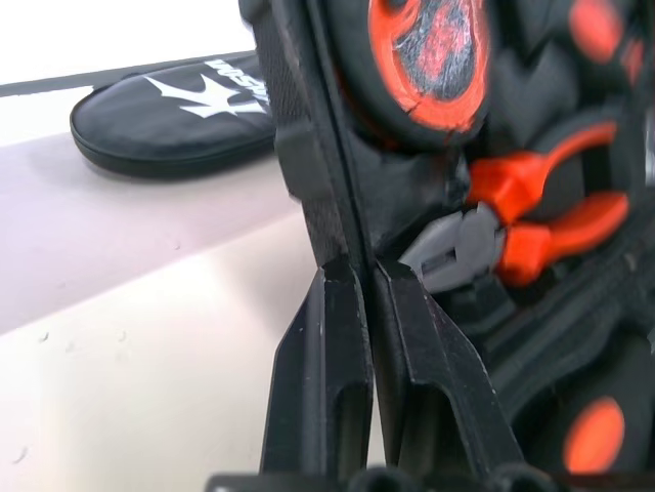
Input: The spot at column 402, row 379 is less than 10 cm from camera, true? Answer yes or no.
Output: Yes
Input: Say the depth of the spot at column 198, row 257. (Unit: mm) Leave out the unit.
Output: 249
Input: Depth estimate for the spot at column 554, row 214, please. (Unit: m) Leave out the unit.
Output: 0.148
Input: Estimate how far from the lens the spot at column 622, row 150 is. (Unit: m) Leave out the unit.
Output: 0.150
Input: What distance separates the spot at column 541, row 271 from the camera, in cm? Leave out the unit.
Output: 14.1
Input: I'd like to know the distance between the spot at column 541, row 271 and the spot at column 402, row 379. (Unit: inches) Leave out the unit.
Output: 4.1
